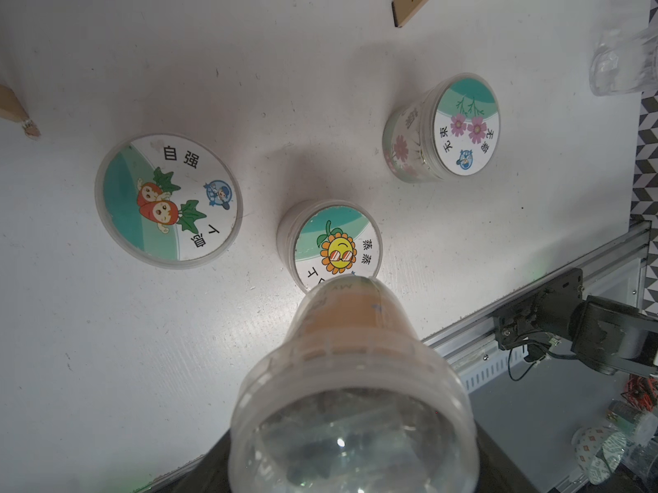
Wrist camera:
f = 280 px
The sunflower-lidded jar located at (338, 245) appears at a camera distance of 234 mm.
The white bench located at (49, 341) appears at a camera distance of 250 mm.
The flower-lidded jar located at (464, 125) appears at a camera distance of 254 mm.
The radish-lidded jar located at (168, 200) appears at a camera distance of 187 mm.
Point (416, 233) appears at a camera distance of 358 mm.
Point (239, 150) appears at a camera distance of 274 mm.
